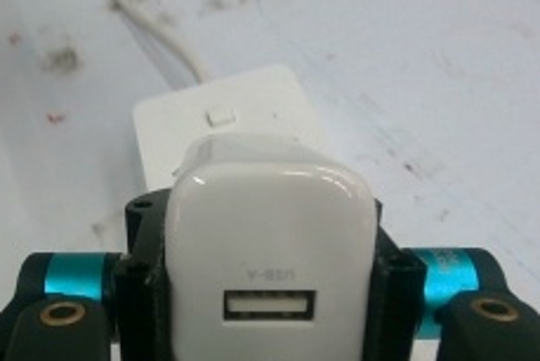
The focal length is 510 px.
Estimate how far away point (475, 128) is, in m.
0.265
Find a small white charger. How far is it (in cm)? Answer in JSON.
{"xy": [270, 331], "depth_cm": 6.4}
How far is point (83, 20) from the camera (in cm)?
36.5
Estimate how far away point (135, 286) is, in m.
0.063
